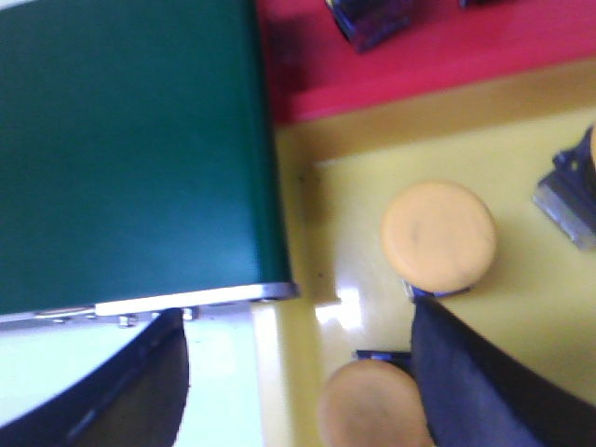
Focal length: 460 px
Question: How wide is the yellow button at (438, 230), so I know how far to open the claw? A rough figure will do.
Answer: About 4 centimeters

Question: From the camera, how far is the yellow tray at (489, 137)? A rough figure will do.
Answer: About 23 centimeters

